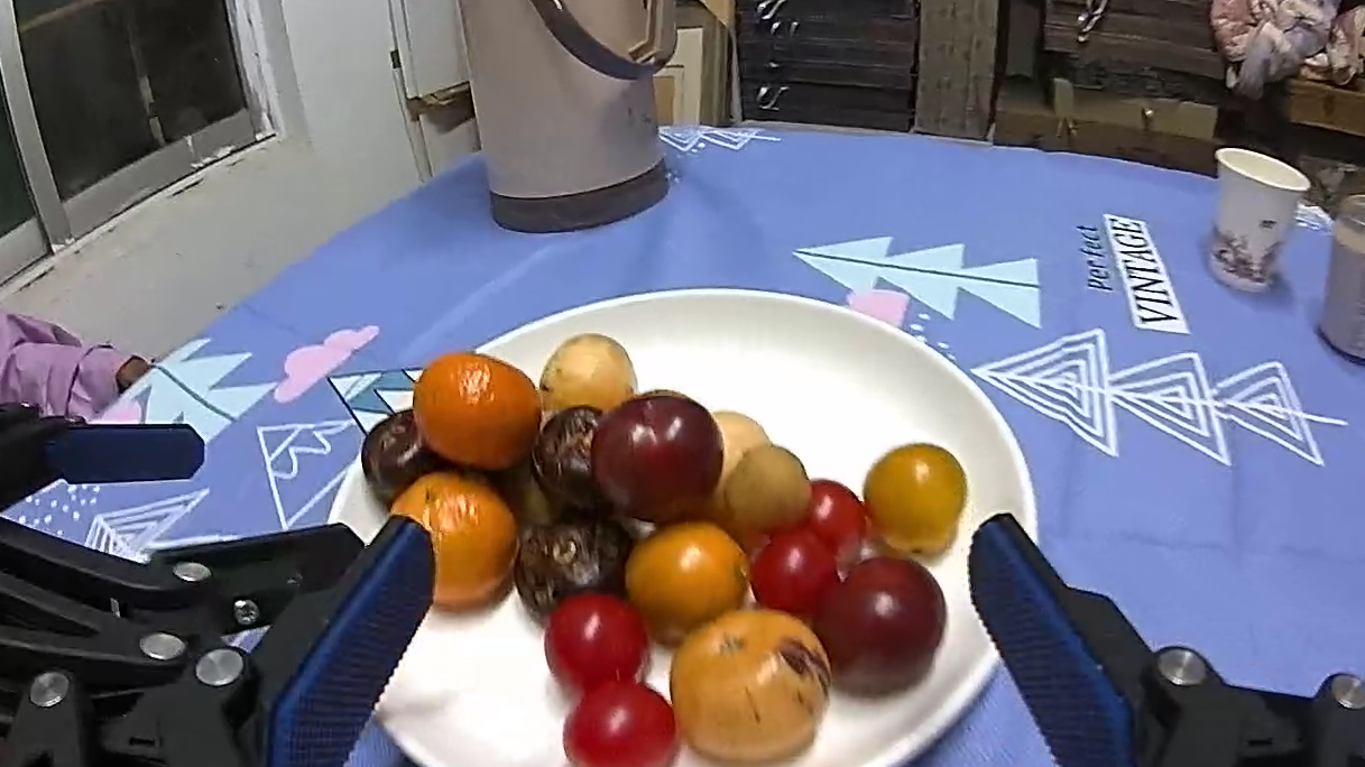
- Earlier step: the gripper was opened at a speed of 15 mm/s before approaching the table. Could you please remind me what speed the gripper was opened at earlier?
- The gripper was opened at 15 mm/s.
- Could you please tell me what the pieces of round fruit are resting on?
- A white plate
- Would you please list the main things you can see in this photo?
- Assorted fruit, plate, tablecloth, paper cup, large handled container, gripper jaws, window
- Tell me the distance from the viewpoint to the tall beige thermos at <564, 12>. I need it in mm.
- ~433 millimetres
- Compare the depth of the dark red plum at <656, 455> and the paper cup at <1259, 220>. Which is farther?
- the paper cup
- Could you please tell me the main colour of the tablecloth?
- Blue
